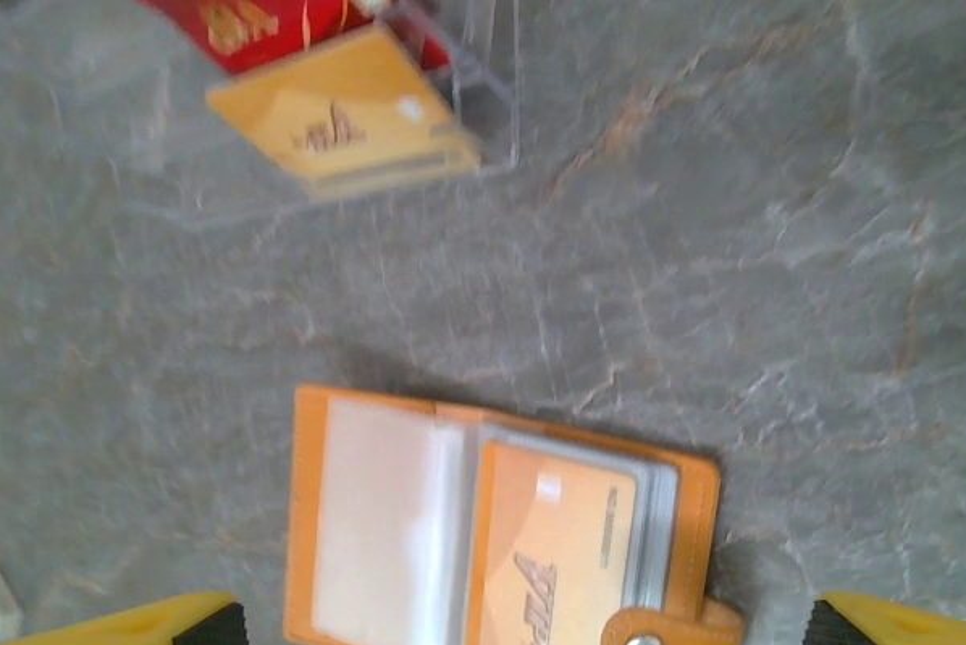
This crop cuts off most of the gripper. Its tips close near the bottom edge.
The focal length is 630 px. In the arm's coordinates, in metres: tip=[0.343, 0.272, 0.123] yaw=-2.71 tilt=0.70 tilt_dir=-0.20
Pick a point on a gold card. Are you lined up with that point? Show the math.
Gold card: pixel (553, 516)
Where the gripper would land, going straight down: (730, 487)
Gap right in the image ≈ -0.051 m
Gap up in the image ≈ -0.013 m
Image right, in the arm's axes = (cos(yaw), sin(yaw)) = (cos(-2.71), sin(-2.71)) = (-0.908, -0.418)
Image up, in the arm's axes = (-sin(yaw), cos(yaw)) = (0.418, -0.908)
Move = gap right × image right + gap up × image up = -0.051 × (-0.908, -0.418) + (-0.013) × (0.418, -0.908) = (0.041, 0.033) m
Target = tip + move = (0.343, 0.272) + (0.041, 0.033) = (0.384, 0.305) m
Distance to move = √(0.041² + 0.033²) = 0.053 m
Lined up (within 0.02 m)? 0.053 ≥ 0.02, so no
